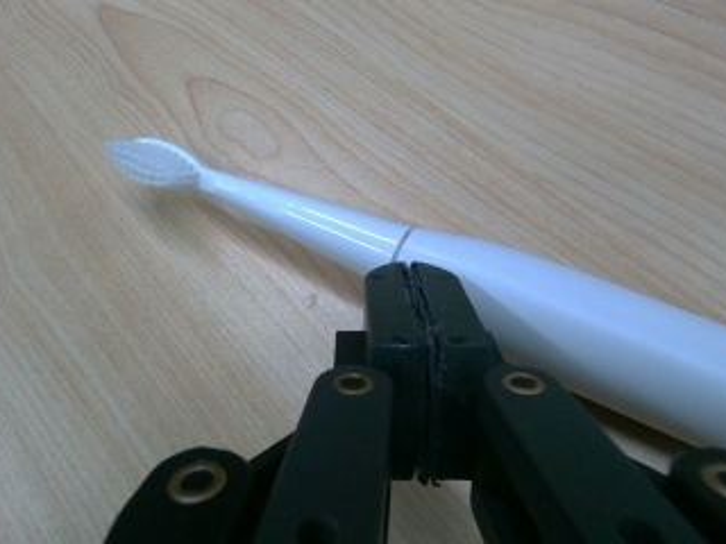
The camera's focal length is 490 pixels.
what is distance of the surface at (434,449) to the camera Approximately 7.6 centimetres.
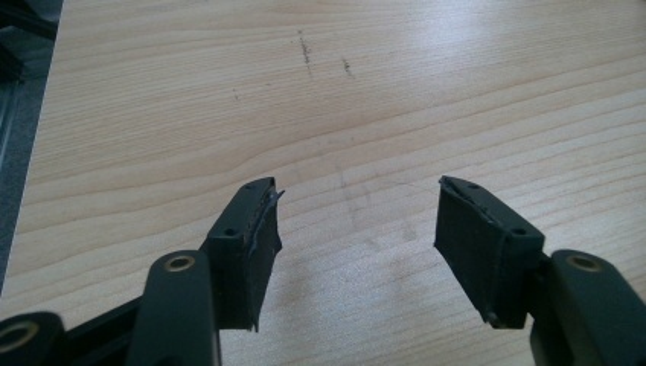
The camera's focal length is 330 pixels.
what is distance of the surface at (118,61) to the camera Approximately 19.9 centimetres.
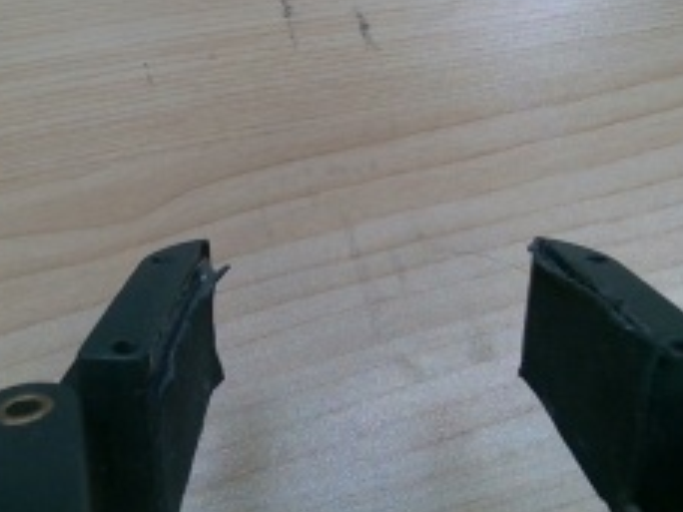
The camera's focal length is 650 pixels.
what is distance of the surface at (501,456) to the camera Approximately 13.4 centimetres.
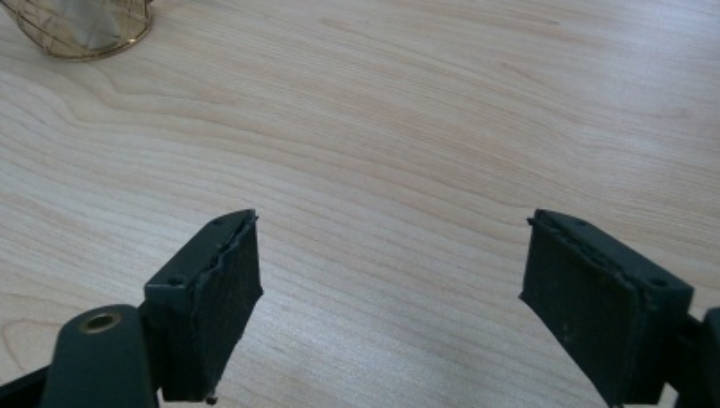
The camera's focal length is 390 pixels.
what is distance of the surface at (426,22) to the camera Approximately 25.0 centimetres.
